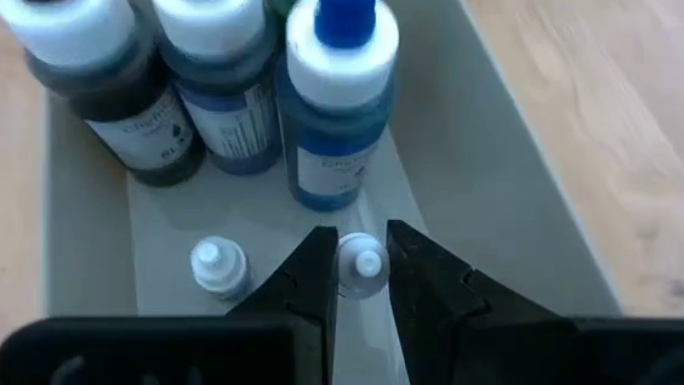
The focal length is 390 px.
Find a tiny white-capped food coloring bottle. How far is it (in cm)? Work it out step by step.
Position in the image: (216, 266)
Endpoints: (216, 236), (225, 299)
Apparent size = √((225 − 216)² + (299 − 236)²) = 64 px
Real size ≈ 2.3 cm
Depth = focal length × real size / apparent size = 390 × 2.3 / 64 = 14.0 cm
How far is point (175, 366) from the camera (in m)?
0.036
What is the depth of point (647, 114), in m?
0.209
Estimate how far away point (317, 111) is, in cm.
10.5
